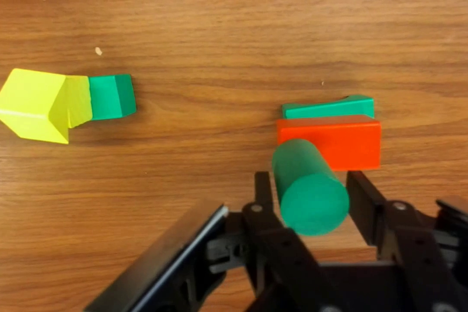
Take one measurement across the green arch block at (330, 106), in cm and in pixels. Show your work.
Physical size ~ 6.3 cm
Opposite edges: (281, 107), (374, 106)
Apparent size = sqrt((374 - 281)**2 + (107 - 106)**2) = 93 px
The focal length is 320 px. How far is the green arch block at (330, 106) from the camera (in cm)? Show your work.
Depth = focal length * physical size / apparent size = 320 * 6.3 / 93 = 21.7 cm
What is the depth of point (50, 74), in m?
0.184
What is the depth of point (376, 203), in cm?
12.6
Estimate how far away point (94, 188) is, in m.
0.261
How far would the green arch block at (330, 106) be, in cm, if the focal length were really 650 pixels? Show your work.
Depth = focal length * physical size / apparent size = 650 * 6.3 / 93 = 44.0 cm
